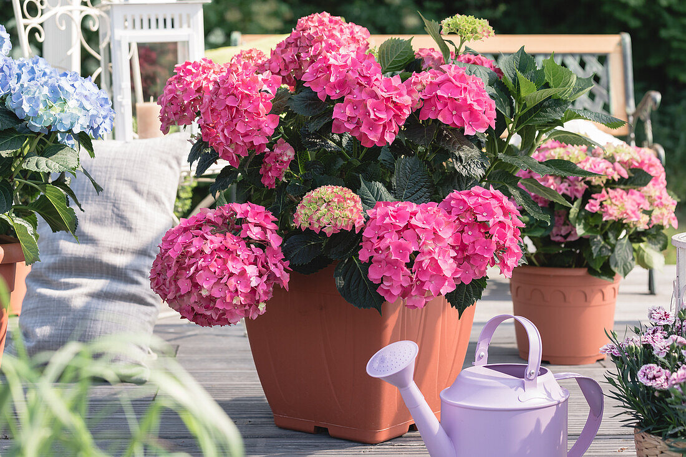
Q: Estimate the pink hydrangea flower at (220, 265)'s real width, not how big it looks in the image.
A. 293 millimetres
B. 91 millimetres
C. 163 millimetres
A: C
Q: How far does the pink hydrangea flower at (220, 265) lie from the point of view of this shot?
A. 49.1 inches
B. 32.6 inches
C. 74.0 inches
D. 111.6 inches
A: A
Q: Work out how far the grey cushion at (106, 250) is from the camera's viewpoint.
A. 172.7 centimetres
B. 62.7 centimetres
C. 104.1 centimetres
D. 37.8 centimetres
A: A
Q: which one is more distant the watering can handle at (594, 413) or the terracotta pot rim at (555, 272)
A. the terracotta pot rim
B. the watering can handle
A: A
